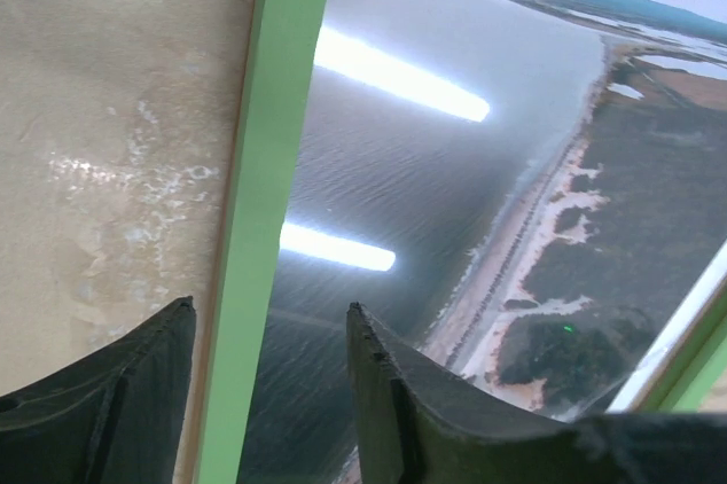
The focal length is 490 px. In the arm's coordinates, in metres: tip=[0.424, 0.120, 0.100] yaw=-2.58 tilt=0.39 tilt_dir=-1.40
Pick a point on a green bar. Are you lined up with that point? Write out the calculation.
Green bar: pixel (274, 122)
Where the gripper would land: (251, 205)
Gap right in the image ≈ 0.011 m
Gap up in the image ≈ 0.036 m
Image right, in the arm's axes = (cos(yaw), sin(yaw)) = (cos(-2.58), sin(-2.58)) = (-0.846, -0.533)
Image up, in the arm's axes = (-sin(yaw), cos(yaw)) = (0.533, -0.846)
Move = gap right × image right + gap up × image up = 0.011 × (-0.846, -0.533) + 0.036 × (0.533, -0.846) = (0.010, -0.036) m
Target = tip + move = (0.424, 0.120) + (0.010, -0.036) = (0.434, 0.084) m
Length of the move = √(0.010² + (-0.036)²) = 0.037 m
Lined up (within 0.02 m)? 0.037 ≥ 0.02, so no
